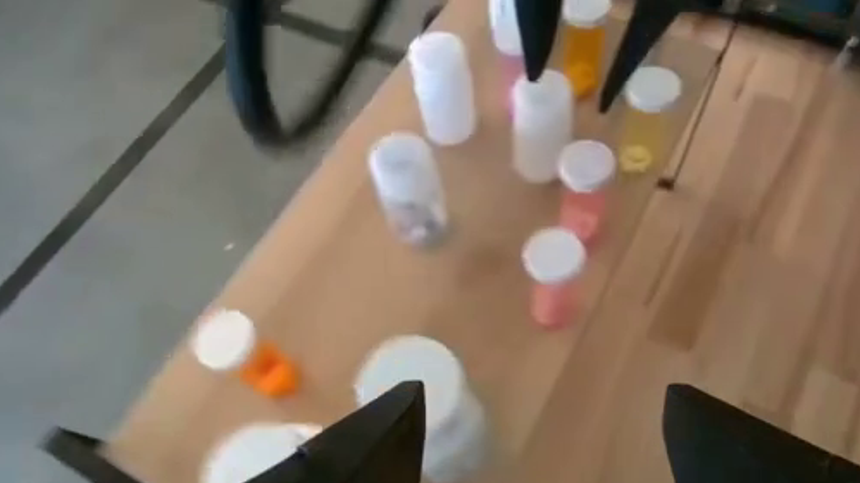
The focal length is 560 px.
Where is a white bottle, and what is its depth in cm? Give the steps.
Location: (438, 52)
Endpoints: (416, 93), (470, 83)
Apparent size = sqrt((470 - 416)**2 + (93 - 83)**2) = 55 px
Physical size ~ 3.2 cm
Depth = focal length * physical size / apparent size = 560 * 3.2 / 55 = 32.6 cm
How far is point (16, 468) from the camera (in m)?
1.282
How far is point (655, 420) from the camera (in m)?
0.427
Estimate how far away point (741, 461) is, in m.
0.079
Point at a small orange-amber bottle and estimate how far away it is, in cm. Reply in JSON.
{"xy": [231, 351], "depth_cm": 23.8}
